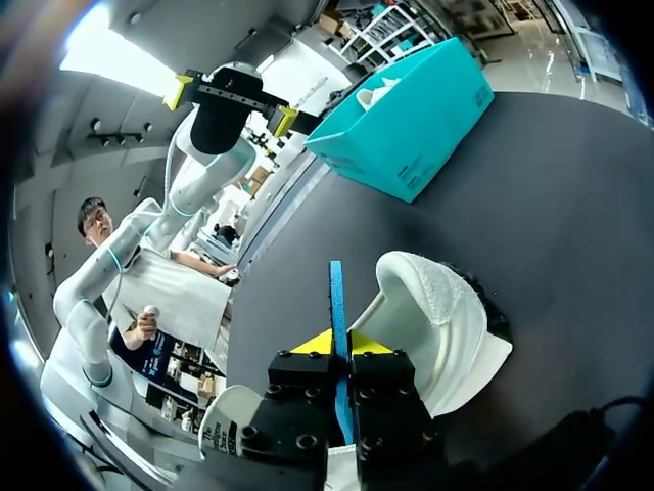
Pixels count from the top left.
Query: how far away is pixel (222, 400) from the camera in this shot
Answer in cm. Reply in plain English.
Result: I'd say 8.6 centimetres.
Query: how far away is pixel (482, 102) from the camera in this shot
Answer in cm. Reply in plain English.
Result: I'd say 24.9 centimetres.
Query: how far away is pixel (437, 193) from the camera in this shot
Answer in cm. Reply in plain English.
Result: I'd say 26.6 centimetres.
